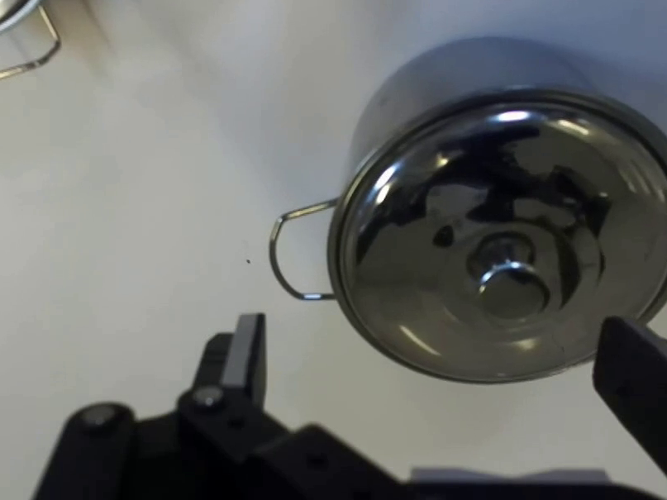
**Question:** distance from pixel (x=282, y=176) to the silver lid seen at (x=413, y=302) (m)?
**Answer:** Roughly 0.094 m.

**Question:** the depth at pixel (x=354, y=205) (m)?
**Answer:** Roughly 0.157 m.

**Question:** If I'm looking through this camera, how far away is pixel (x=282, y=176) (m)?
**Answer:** Roughly 0.239 m.

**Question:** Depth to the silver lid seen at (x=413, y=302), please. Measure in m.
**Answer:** Roughly 0.168 m.

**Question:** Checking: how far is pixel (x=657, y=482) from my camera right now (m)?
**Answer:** Roughly 0.316 m.

